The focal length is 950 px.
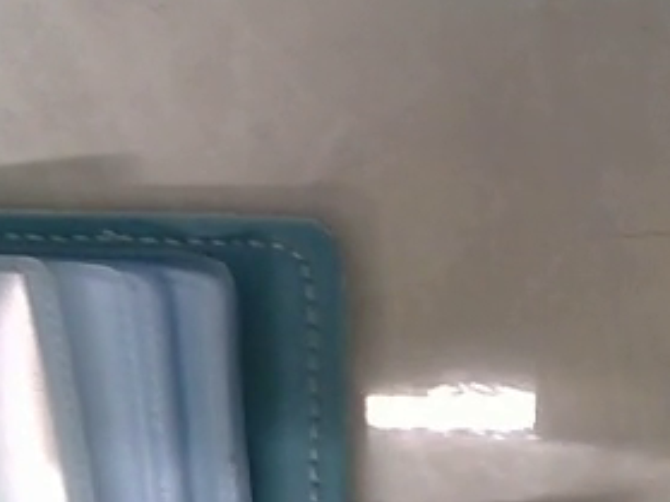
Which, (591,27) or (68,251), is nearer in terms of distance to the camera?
(591,27)

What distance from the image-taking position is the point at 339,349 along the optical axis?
0.386 ft

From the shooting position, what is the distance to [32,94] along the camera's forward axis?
0.117 m

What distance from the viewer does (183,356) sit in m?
0.115

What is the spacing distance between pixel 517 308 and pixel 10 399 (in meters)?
0.064

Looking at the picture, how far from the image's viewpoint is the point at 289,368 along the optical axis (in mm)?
118

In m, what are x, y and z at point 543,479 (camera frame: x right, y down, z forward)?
(0.027, 0.029, 0.118)

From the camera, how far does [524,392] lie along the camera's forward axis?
115mm

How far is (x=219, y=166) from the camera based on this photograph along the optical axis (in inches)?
4.52

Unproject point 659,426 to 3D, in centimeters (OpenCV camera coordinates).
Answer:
(3.9, 2.1, 11.2)

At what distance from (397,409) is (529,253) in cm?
2.6

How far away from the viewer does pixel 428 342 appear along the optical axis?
115 mm

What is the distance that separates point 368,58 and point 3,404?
0.063m

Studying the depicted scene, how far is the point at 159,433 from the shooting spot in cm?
11.8

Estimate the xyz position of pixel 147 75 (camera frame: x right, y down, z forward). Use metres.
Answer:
(-0.022, -0.020, 0.113)

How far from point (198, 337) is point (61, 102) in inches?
1.30

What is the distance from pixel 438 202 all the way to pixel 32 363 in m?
0.053

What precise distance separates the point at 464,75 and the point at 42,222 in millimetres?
56

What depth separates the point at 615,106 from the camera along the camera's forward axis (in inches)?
4.04
